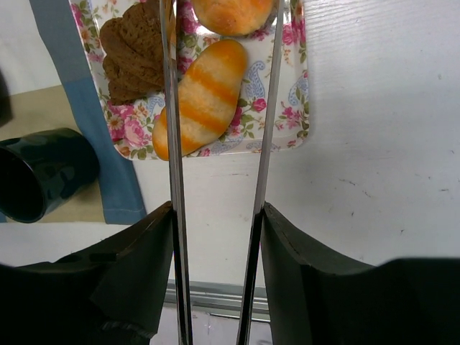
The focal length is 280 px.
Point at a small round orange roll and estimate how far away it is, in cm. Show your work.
Location: (226, 17)
Edge pixels: (197, 17), (267, 17)
Size in pixels = 267 - 197 = 70 px
Actual size ≈ 5.6 cm
Distance = focal length · actual size / size in pixels = 280 · 5.6 / 70 = 22.4 cm
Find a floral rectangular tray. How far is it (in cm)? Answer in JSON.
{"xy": [130, 122], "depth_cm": 31.3}
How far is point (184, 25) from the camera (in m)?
0.255
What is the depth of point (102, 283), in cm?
6.3
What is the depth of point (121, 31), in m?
0.236
